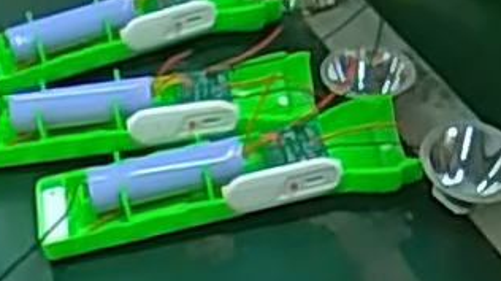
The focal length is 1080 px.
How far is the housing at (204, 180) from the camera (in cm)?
46.9
